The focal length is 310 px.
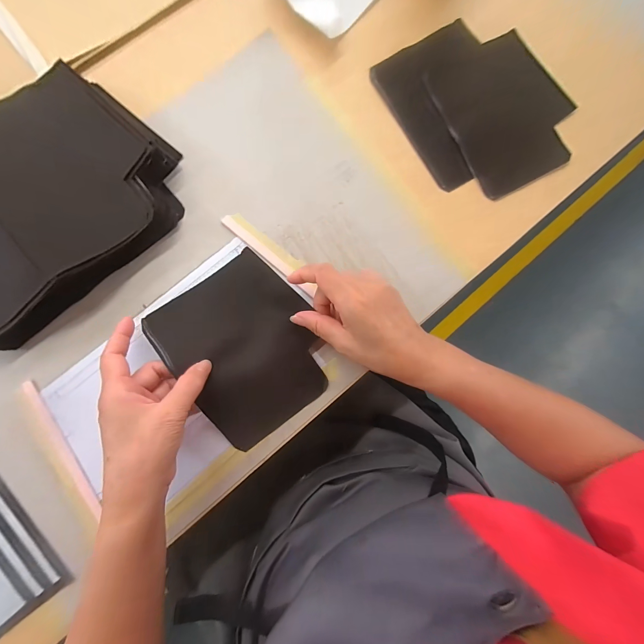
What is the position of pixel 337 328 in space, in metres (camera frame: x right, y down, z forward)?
(0.015, 0.006, 0.286)

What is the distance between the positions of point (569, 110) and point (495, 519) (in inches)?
17.63

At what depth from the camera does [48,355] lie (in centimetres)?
31.1

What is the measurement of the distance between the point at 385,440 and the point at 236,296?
279 millimetres

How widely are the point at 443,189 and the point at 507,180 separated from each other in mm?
78

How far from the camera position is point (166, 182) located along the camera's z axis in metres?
0.327

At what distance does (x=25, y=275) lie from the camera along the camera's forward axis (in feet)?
0.909

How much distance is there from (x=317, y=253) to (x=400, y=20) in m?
0.291

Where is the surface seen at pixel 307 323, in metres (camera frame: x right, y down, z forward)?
(-0.014, 0.002, 0.301)

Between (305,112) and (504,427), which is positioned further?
(305,112)

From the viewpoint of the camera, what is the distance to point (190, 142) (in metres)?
0.336

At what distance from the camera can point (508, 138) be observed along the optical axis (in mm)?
356

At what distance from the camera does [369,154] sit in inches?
13.71

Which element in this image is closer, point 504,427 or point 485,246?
point 504,427

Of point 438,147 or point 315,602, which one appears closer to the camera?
point 315,602

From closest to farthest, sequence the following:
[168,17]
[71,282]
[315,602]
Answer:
[315,602] → [71,282] → [168,17]

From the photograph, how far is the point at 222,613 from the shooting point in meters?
0.349

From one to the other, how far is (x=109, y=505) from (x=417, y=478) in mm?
298

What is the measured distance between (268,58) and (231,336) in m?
0.317

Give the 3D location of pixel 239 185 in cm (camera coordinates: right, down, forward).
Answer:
(-9.2, -15.1, 33.9)

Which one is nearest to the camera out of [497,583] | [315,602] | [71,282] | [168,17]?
[497,583]

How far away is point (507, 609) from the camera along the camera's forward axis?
16.7 centimetres

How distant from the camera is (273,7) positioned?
0.344m
